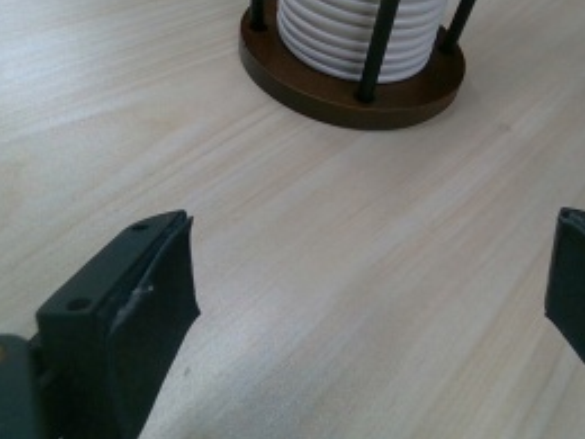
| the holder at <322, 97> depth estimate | 19.6 cm |
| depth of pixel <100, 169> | 17.1 cm |
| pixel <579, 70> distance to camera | 26.6 cm |
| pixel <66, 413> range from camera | 6.6 cm |
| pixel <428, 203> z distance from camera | 18.2 cm |
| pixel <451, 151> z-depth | 20.3 cm |
